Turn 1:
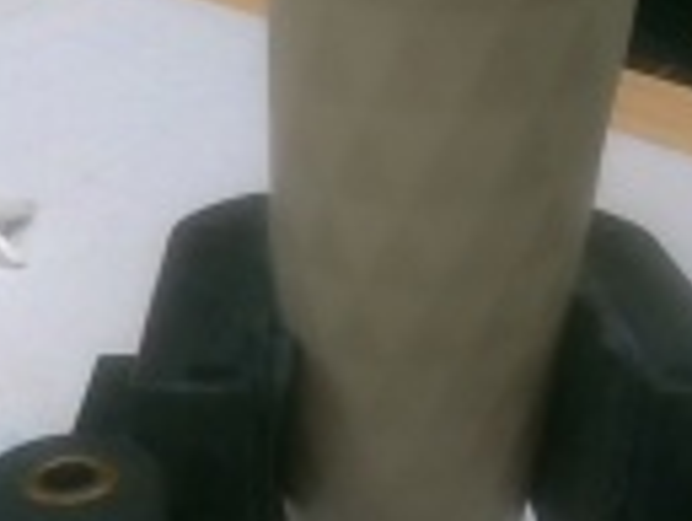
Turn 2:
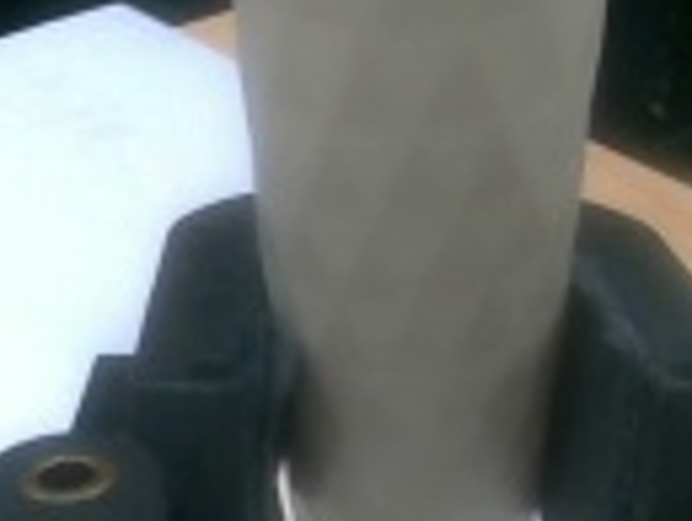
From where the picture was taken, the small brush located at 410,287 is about 8.0 centimetres away.
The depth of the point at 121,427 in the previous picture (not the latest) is 7.7 centimetres.
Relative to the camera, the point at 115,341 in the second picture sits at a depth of 33.8 centimetres.
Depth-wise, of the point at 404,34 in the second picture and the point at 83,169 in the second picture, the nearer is the point at 404,34 in the second picture.
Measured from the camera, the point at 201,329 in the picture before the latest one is 8.2 centimetres away.
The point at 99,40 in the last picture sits 50.6 centimetres from the camera.
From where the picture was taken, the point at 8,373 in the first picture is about 33.2 centimetres away.
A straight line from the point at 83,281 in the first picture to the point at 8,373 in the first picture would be 4.8 centimetres long.
